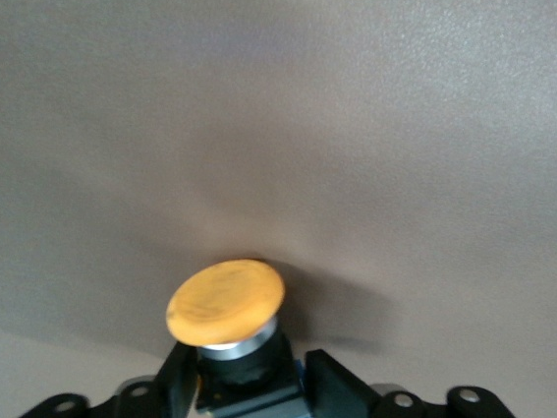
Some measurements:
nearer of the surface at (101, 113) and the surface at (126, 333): the surface at (101, 113)
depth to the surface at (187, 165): 125 millimetres
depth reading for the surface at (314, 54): 110 millimetres
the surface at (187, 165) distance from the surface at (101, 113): 30 millimetres
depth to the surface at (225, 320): 116 millimetres
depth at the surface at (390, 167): 124 millimetres
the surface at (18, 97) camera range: 117 millimetres
